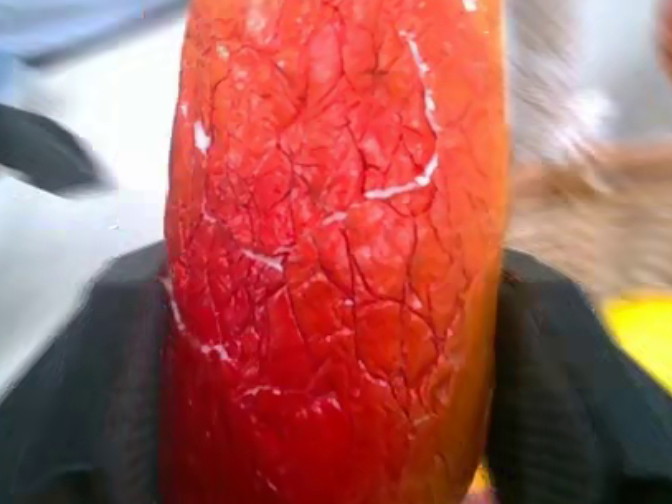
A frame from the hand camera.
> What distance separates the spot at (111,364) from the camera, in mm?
About 61mm
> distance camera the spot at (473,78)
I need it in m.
About 0.072m
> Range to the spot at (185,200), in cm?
About 7.2cm
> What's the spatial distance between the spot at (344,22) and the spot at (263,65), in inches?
About 0.4in
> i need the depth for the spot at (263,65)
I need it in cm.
About 6.9cm
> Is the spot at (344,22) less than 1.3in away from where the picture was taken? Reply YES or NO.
NO
